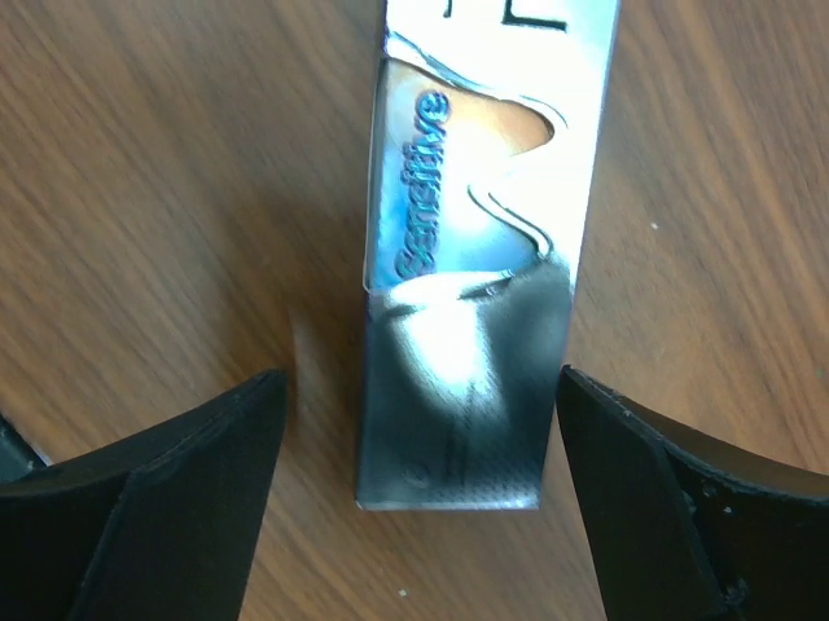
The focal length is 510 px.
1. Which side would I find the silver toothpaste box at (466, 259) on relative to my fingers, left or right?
right
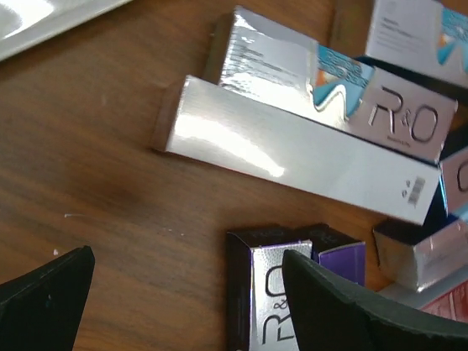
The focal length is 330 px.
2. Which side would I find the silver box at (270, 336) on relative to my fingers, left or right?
right
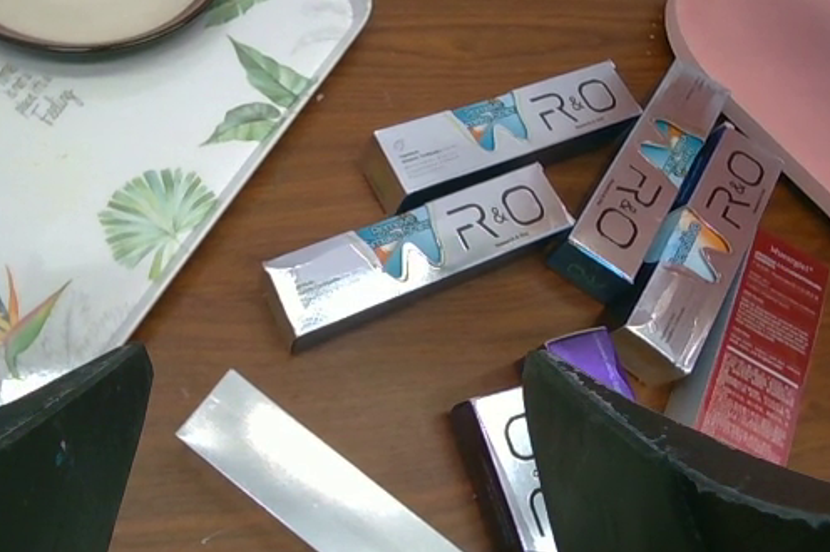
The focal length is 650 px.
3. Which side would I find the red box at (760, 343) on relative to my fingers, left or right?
right
